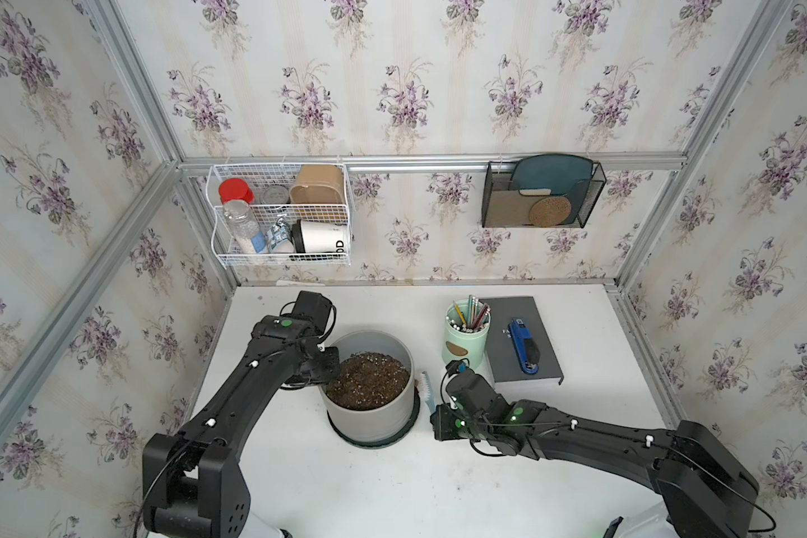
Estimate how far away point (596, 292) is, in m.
1.214
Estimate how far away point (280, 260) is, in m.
0.983
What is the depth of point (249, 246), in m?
0.931
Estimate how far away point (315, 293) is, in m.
0.690
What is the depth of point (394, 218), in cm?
112.0
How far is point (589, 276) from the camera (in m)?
1.279
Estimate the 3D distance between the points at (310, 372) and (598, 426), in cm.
45.8
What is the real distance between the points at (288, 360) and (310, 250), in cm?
43.7
